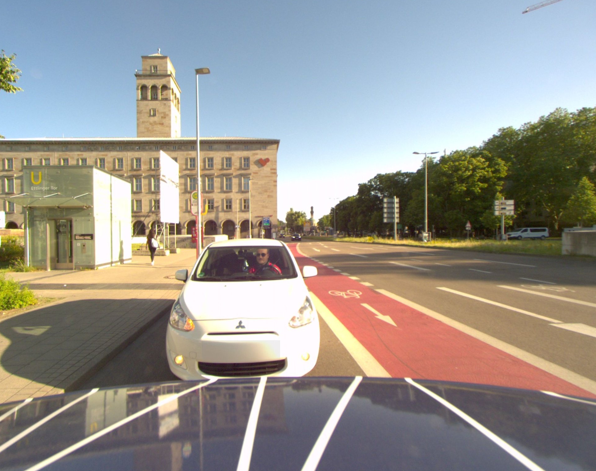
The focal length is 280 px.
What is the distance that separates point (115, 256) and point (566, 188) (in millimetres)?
70288

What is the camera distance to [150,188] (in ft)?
172

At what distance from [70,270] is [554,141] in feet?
259

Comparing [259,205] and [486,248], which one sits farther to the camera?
[259,205]

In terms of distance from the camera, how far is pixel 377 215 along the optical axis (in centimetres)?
7898

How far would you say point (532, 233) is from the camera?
4920cm

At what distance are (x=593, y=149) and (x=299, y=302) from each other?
80217 mm

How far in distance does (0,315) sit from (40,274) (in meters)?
7.14

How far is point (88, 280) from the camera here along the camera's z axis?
8866 mm

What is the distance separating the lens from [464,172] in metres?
56.2

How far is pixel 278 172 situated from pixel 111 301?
51.7 m

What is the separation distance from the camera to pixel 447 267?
12.5 m

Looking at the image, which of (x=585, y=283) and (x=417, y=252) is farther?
(x=417, y=252)

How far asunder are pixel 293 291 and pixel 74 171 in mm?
11609

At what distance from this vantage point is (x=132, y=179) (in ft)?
170

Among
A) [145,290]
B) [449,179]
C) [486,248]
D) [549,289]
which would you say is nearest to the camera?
[145,290]

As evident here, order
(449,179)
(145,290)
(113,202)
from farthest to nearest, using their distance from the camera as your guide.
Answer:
(449,179), (113,202), (145,290)

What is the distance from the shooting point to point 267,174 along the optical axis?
5562 centimetres

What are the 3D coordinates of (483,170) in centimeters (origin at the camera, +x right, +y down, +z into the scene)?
(3124, -1118, 5280)

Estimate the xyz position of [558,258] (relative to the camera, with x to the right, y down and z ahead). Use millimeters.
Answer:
(11325, 1036, 13966)

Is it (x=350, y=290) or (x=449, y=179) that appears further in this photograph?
(x=449, y=179)

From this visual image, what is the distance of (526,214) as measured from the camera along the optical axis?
276 feet

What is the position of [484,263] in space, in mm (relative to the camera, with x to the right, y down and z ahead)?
(8143, 1247, 13661)
